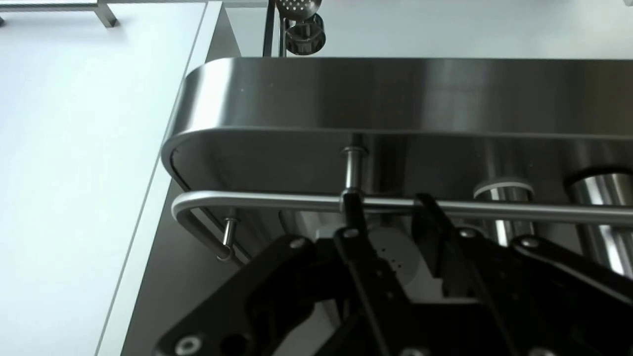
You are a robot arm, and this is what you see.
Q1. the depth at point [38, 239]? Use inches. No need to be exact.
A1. 13 inches

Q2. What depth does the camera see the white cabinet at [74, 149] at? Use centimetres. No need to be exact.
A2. 39 centimetres

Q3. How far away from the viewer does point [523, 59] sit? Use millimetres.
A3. 187 millimetres

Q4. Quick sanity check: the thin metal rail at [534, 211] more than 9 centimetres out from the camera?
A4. yes

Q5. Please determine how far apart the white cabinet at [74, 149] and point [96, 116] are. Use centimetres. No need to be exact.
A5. 4 centimetres

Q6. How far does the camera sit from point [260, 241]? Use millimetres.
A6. 373 millimetres

